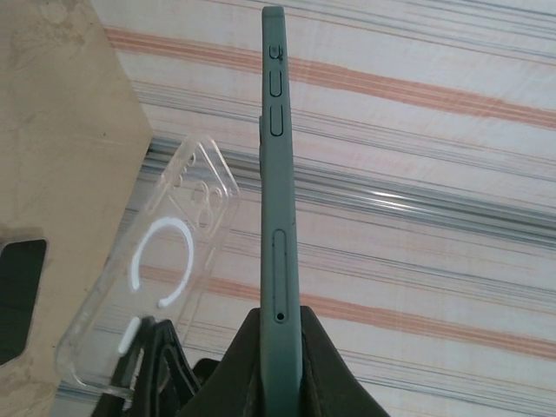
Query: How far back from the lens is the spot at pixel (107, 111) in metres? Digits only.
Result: 0.518
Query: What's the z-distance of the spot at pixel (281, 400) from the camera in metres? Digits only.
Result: 0.067
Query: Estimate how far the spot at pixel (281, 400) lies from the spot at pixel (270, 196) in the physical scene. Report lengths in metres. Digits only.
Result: 0.045
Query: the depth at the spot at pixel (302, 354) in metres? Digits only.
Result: 0.073
